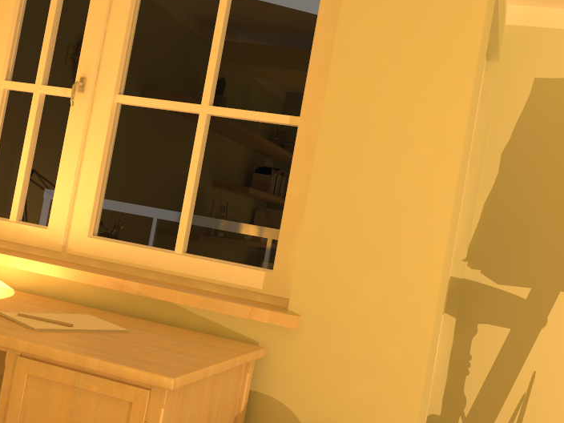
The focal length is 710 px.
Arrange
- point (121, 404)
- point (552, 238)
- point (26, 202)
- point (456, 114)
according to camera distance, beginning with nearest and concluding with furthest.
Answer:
point (121, 404)
point (456, 114)
point (26, 202)
point (552, 238)

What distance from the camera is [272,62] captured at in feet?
8.33

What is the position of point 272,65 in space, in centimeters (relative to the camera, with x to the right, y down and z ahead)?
(-3, -52, 254)

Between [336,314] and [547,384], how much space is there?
1.61 metres

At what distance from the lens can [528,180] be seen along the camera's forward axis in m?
3.44

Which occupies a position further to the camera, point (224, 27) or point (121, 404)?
point (224, 27)

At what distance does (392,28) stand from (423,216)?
24.0 inches

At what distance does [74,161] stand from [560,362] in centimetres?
237

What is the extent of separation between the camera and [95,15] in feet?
8.98

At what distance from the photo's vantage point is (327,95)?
2309 mm

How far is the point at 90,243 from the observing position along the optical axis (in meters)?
2.67

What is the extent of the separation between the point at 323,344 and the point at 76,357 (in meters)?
0.83

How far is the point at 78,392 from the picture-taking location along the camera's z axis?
5.65ft

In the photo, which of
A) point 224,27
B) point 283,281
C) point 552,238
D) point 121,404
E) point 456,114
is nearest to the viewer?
point 121,404

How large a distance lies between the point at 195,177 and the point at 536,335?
186cm

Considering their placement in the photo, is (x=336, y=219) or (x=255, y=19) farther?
(x=255, y=19)

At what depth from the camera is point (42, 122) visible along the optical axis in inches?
110

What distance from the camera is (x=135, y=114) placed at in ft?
8.80

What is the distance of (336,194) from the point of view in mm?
2274

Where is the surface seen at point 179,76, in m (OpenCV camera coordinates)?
(-0.38, -0.50, 2.64)

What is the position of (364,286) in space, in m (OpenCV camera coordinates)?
(0.26, 0.23, 2.22)

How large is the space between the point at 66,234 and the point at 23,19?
0.90 m

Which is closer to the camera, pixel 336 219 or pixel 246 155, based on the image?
pixel 336 219
